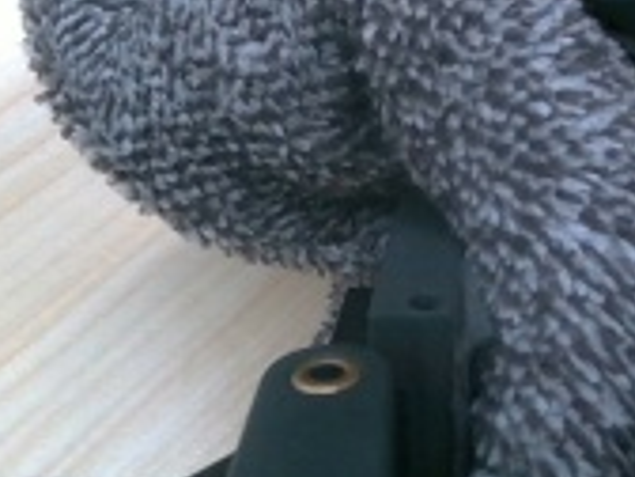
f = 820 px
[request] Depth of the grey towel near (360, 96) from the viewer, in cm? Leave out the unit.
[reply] 9.2
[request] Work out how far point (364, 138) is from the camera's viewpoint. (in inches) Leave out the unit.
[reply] 3.7
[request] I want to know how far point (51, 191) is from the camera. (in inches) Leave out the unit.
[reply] 8.2
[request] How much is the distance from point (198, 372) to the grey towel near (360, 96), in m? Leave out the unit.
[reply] 0.108
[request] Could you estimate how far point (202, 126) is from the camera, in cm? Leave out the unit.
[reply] 9.9
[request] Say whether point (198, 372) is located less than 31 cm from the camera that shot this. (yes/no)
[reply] yes
